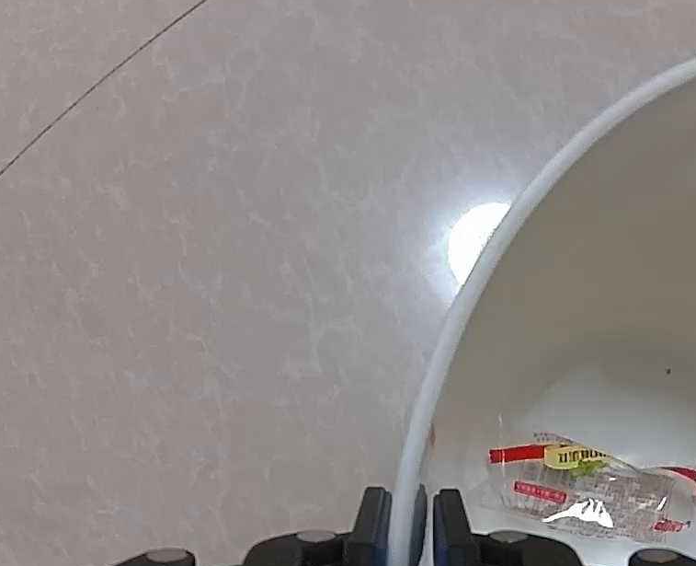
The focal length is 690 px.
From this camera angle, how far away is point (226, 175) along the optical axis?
1.395 feet

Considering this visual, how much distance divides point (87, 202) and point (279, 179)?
0.13m

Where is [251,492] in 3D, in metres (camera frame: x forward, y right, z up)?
(0.384, -0.057, -0.120)

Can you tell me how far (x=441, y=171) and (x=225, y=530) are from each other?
0.25m

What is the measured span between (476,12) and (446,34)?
2.8cm

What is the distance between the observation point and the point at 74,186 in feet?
1.43

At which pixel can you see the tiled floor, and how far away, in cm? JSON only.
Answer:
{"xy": [101, 47], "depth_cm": 45.9}

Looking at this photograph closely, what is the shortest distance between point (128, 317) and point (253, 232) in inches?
3.71

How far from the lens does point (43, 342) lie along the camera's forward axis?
41.7cm

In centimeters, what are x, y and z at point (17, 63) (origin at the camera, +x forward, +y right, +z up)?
(46.6, -25.6, 17.2)

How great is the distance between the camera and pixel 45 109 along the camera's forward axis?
453 millimetres

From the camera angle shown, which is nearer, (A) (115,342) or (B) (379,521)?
(B) (379,521)

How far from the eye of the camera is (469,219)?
40.2 cm

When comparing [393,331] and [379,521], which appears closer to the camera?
[379,521]

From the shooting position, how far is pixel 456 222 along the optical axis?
402mm

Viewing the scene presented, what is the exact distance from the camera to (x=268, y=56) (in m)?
0.44

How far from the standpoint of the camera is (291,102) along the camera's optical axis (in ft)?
1.41
